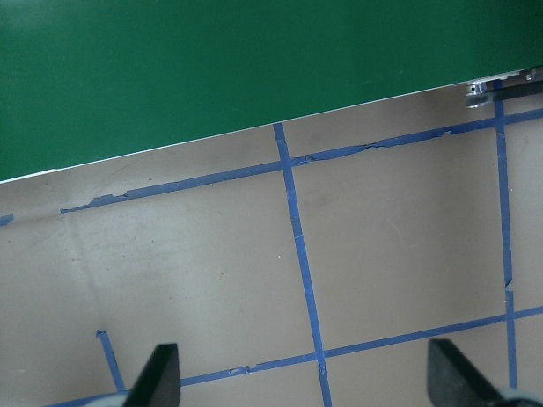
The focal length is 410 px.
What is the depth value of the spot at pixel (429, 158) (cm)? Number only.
44.8
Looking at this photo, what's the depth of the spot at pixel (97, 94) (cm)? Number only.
35.2
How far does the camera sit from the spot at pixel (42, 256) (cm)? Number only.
45.2
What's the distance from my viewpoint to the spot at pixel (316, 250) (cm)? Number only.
46.7
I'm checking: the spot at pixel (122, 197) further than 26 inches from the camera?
No.
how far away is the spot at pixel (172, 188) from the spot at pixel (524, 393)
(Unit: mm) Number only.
518
